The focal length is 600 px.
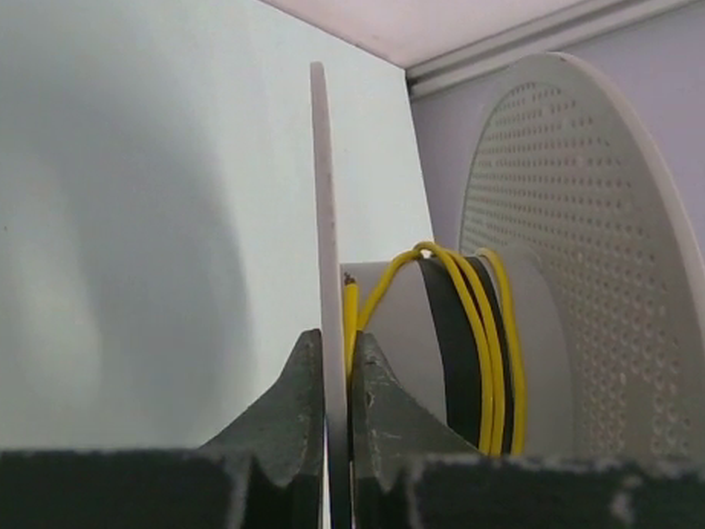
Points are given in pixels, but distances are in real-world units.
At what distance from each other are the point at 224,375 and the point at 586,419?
20.7cm

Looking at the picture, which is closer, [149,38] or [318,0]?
[149,38]

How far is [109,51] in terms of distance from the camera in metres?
0.284

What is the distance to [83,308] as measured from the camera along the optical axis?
9.83 inches

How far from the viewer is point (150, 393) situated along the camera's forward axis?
270 millimetres

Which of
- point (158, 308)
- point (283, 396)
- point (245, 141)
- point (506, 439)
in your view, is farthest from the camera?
point (245, 141)

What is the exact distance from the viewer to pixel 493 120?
21.5 cm

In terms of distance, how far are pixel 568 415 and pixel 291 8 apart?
0.369 metres

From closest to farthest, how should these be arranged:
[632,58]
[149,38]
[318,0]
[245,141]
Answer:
[149,38], [245,141], [318,0], [632,58]

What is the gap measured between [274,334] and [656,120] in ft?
1.317

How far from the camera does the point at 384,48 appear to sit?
1.788 feet

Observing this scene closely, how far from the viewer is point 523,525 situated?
3.2 centimetres

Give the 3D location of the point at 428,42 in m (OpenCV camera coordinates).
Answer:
(0.071, -0.207, 0.559)

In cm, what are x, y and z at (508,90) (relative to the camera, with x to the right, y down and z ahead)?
(5.2, -5.8, 20.1)

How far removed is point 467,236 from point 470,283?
77 millimetres

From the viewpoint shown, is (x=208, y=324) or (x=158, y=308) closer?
(x=158, y=308)

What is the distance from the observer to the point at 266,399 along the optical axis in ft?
0.339

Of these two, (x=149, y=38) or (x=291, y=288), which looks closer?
(x=149, y=38)

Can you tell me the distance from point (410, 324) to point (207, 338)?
0.171 meters

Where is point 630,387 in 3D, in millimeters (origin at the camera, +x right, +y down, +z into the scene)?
(59, 26, 126)

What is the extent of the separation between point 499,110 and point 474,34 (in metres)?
0.392

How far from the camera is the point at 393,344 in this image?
6.24 inches

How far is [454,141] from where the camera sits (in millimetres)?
625
